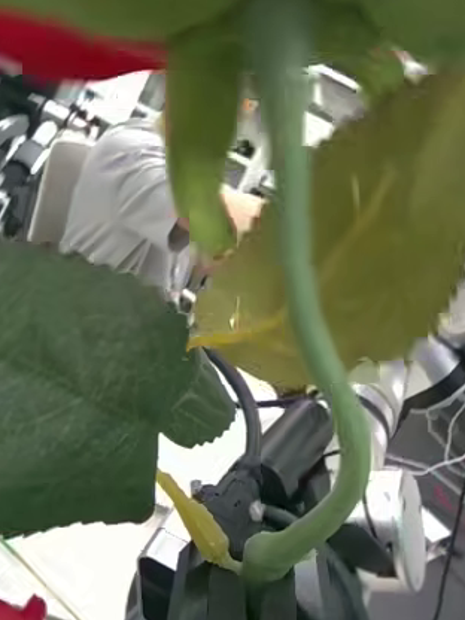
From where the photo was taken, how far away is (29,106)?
2.252 metres

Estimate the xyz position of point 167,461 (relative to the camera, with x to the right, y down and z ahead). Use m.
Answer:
(-0.087, 0.204, 0.814)

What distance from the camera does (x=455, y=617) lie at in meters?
2.118

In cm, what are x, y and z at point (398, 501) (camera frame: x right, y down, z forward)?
(9.2, 10.5, 32.6)

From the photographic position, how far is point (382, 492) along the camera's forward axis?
0.331 m

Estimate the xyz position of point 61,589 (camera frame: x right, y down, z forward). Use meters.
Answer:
(-0.160, 0.263, 0.576)

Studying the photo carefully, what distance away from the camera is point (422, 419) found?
12.559 ft

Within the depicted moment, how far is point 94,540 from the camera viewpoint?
64.9 centimetres

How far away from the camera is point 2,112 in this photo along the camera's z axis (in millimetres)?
2258

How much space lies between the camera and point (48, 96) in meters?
2.224

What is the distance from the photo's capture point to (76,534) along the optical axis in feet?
2.116

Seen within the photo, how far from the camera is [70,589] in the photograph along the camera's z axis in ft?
1.904
